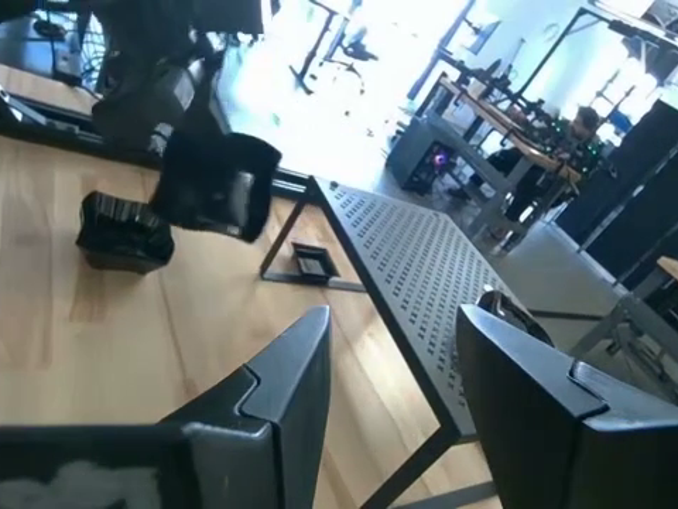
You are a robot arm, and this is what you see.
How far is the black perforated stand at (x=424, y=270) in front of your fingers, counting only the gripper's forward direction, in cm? 34.4 centimetres
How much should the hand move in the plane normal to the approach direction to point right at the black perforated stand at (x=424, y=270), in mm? Right 54 millimetres, down 129 millimetres
